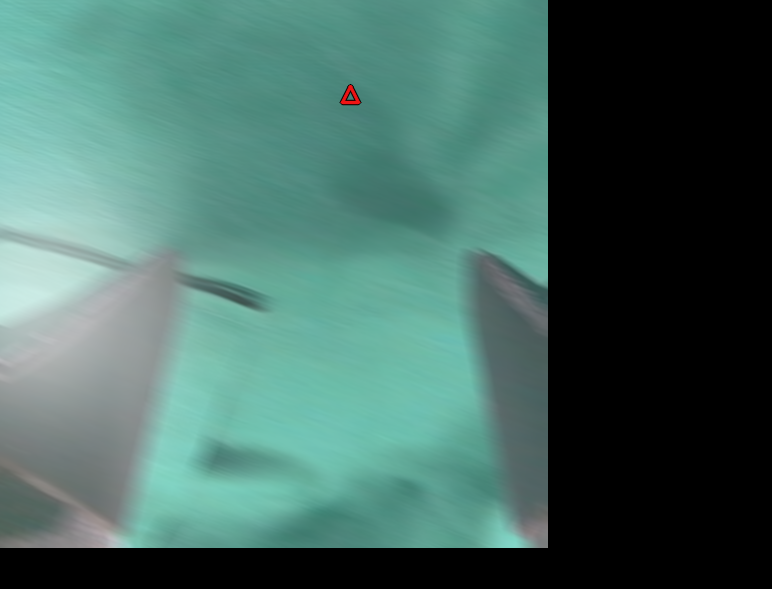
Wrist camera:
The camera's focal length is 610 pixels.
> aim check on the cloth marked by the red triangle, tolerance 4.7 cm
Yes.
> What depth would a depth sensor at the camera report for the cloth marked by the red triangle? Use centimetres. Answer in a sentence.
The z-distance from the camera to the cloth marked by the red triangle is 13 cm.
